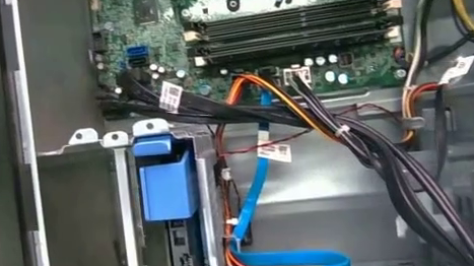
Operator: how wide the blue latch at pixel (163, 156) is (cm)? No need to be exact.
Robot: The blue latch at pixel (163, 156) measures 3 cm across.
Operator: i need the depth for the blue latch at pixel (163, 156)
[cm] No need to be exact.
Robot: Along the camera's viewing axis, the blue latch at pixel (163, 156) is 20 cm out.
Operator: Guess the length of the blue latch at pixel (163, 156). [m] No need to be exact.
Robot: Judging from the image, the blue latch at pixel (163, 156) is about 0.04 m long.
